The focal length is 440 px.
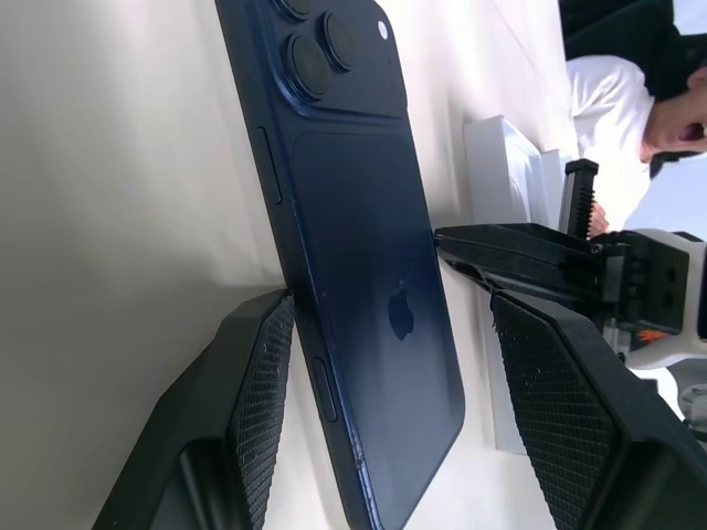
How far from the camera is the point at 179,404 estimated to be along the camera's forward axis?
6.5 centimetres

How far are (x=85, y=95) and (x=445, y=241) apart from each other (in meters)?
0.12

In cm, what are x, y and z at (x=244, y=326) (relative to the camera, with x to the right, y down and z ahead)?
(-2.0, 1.1, 8.1)

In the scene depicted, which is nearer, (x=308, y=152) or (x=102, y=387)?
(x=102, y=387)

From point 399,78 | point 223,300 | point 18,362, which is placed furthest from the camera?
point 399,78

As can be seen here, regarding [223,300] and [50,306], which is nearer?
[50,306]

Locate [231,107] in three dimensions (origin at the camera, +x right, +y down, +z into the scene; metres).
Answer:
(-0.027, -0.035, 0.094)

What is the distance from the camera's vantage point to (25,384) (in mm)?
61

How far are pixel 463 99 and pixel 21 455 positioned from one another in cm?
22.7

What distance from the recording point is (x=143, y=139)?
7.9 cm

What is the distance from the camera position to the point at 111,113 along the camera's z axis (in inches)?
2.90

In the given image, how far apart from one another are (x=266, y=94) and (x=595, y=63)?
3.384 ft

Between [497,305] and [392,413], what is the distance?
42mm

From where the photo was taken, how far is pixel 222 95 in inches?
3.65

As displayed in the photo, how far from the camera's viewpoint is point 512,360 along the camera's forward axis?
92 millimetres

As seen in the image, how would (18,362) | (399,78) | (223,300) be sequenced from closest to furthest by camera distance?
(18,362), (223,300), (399,78)

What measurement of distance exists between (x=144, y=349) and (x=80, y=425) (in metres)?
0.01

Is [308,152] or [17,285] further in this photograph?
[308,152]

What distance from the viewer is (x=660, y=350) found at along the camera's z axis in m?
0.17

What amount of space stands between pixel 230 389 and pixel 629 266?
167 mm

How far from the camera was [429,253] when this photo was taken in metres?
0.14

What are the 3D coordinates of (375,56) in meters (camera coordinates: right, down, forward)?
(0.007, -0.064, 0.132)

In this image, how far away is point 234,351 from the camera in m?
0.07
